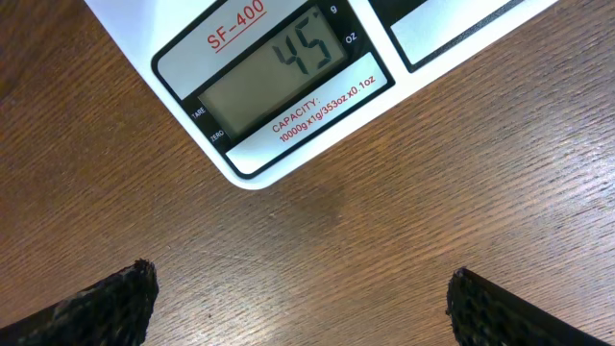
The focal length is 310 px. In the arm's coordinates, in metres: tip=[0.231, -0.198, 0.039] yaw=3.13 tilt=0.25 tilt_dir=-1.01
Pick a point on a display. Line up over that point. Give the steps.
Display: at (302, 53)
Where the gripper would land: (321, 222)
Offset right in the picture ≈ -0.006 m
Offset up in the picture ≈ 0.069 m
Picture right, in the arm's axes = (cos(yaw), sin(yaw)) = (cos(3.13), sin(3.13)) = (-1.000, 0.012)
Picture up, in the arm's axes = (-sin(yaw), cos(yaw)) = (-0.012, -1.000)
Move = offset right × picture right + offset up × picture up = -0.006 × (-1.000, 0.012) + 0.069 × (-0.012, -1.000) = (0.005, -0.069) m
Goal = tip + move = (0.231, -0.198) + (0.005, -0.069) = (0.236, -0.267) m
Distance to move = √(0.005² + (-0.069)²) = 0.069 m
Already lined up (within 0.02 m)? 0.069 ≥ 0.02, so no
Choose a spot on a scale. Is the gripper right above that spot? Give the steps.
Scale: at (274, 73)
Where the gripper would land: (321, 222)
Offset right in the picture ≈ -0.016 m
Offset up in the picture ≈ 0.063 m
Picture right, in the arm's axes = (cos(yaw), sin(yaw)) = (cos(3.13), sin(3.13)) = (-1.000, 0.012)
Picture up, in the arm's axes = (-sin(yaw), cos(yaw)) = (-0.012, -1.000)
Move = offset right × picture right + offset up × picture up = -0.016 × (-1.000, 0.012) + 0.063 × (-0.012, -1.000) = (0.015, -0.063) m
Goal = tip + move = (0.231, -0.198) + (0.015, -0.063) = (0.246, -0.261) m
Distance to move = √(0.015² + (-0.063)²) = 0.065 m
Lined up (within 0.02 m)? 0.065 ≥ 0.02, so no
